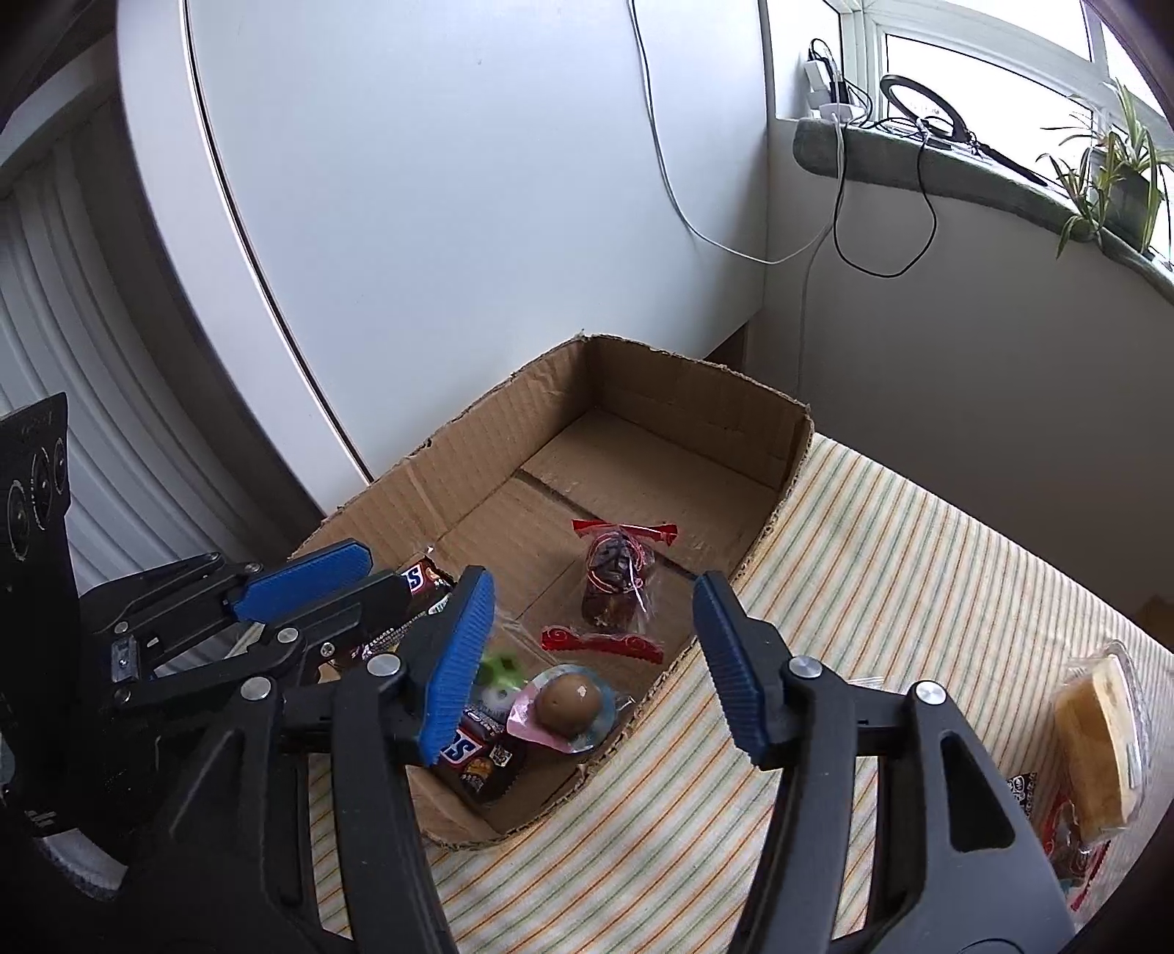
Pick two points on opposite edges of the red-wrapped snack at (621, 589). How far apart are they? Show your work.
True span ≈ 5.2 cm
Edges: (620, 632), (624, 525)
Span in pixels = sqrt((624 - 620)^2 + (632 - 525)^2) = 107 px
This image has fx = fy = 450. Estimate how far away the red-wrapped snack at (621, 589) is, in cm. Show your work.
Distance = focal length * true span / span in pixels = 450 * 5.2 / 107 = 21.9 cm
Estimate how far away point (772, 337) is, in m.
0.669
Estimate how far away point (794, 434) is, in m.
0.231
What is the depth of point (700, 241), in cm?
46.3
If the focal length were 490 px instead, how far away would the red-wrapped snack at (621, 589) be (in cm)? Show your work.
Distance = focal length * true span / span in pixels = 490 * 5.2 / 107 = 23.8 cm
